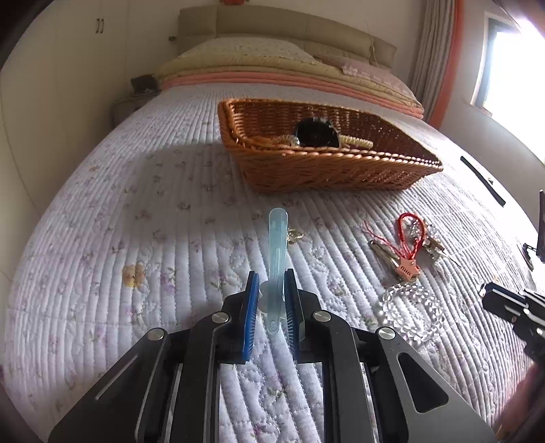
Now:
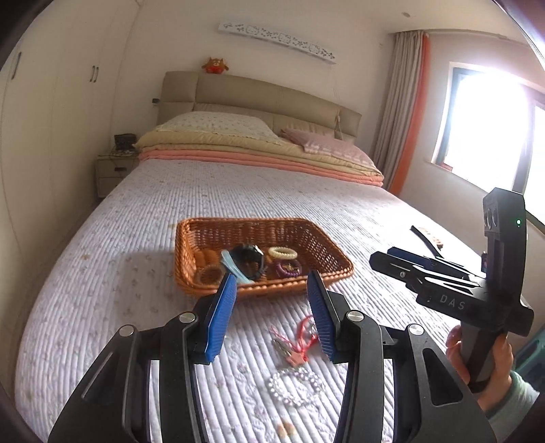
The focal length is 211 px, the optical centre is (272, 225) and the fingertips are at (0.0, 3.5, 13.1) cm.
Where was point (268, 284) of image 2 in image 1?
[362, 153]
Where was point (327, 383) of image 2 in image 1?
[442, 307]
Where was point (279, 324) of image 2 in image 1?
[372, 222]
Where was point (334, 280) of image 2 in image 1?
[425, 172]
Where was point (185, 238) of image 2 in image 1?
[231, 114]
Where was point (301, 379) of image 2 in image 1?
[415, 302]
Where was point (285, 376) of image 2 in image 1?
[396, 297]
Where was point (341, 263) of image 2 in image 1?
[426, 156]
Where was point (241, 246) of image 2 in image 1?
[310, 120]
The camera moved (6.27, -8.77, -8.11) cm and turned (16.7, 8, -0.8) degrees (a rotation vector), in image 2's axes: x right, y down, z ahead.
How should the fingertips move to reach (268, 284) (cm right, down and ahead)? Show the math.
Match in image 1: (362, 153)
Lens distortion: too large to triangulate
Depth: about 26.9 cm
Right of the camera = (x - centre x) * depth / focal length = (268 - 272) * 26.9 / 211 = -0.5 cm
Down from the camera = (y - centre y) * depth / focal length = (284 - 225) * 26.9 / 211 = 7.5 cm
Offset = (right, down, depth) - fingertips = (-0.5, 7.5, 26.9) - (0.0, 3.5, 13.1) = (-0.5, 4.0, 13.8) cm
Between the fingers? no
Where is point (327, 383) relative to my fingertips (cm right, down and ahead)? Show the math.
Match in image 1: (442, 307)
Lens distortion: too large to triangulate
Depth: about 20.5 cm
Right of the camera: about 7.0 cm
Down from the camera: about 20.1 cm
Offset = (right, down, depth) - fingertips = (7.0, 20.1, 20.5) - (0.0, 3.5, 13.1) = (7.0, 16.6, 7.4) cm
Between the fingers? no
